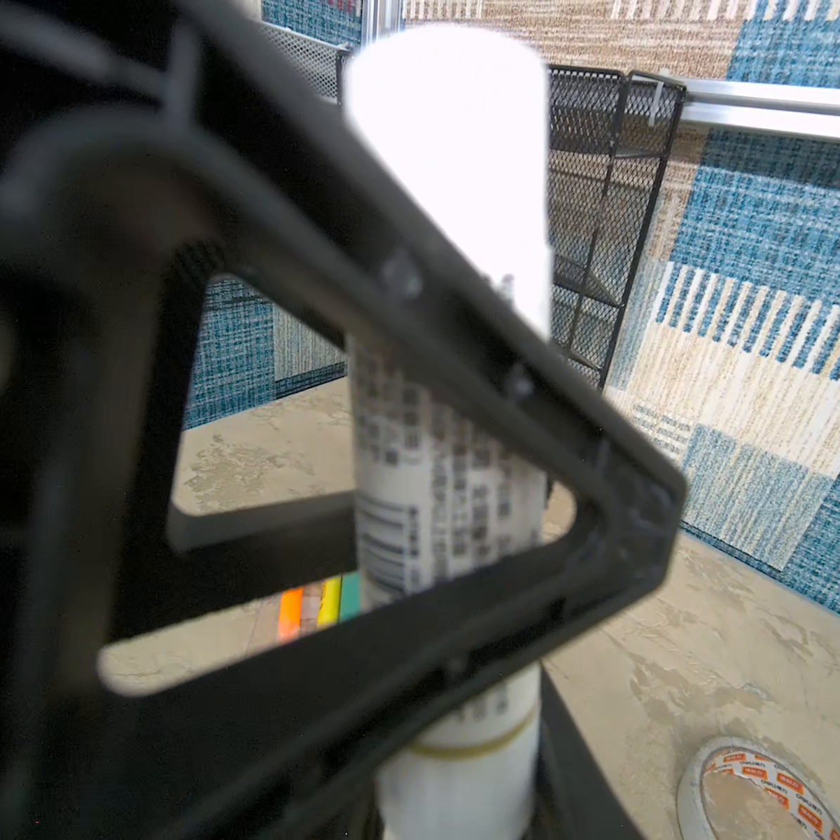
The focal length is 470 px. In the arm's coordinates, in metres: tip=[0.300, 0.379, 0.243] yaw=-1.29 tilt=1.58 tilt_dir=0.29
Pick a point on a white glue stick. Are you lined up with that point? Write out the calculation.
White glue stick: at (444, 89)
Spot straight below the gripper: (448, 684)
Gap right in the image ≈ -0.013 m
Gap up in the image ≈ -0.006 m (as if seen from straight overhead; perspective puts the point's pixel above the landing spot)
Image right, in the arm's axes = (cos(yaw), sin(yaw)) = (cos(-1.29), sin(-1.29)) = (0.277, -0.961)
Image up, in the arm's axes = (-sin(yaw), cos(yaw)) = (0.961, 0.277)
Move = gap right × image right + gap up × image up = -0.013 × (0.277, -0.961) + (-0.006) × (0.961, 0.277) = (-0.009, 0.011) m
Target = tip + move = (0.300, 0.379) + (-0.009, 0.011) = (0.291, 0.390) m
Distance to move = √((-0.009)² + 0.011²) = 0.014 m
Lined up (within 0.02 m)? 0.014 < 0.02, so yes
